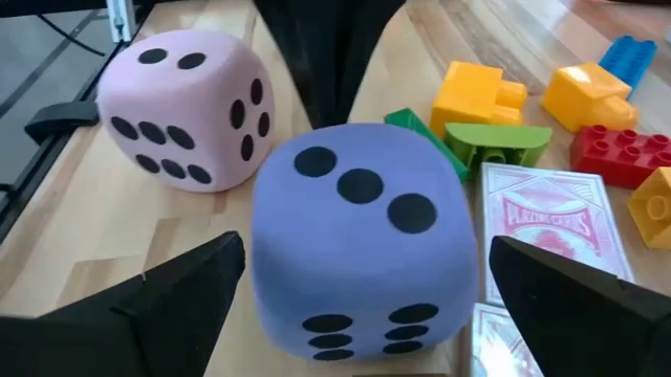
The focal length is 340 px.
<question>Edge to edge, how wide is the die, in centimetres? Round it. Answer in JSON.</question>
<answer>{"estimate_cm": 8}</answer>
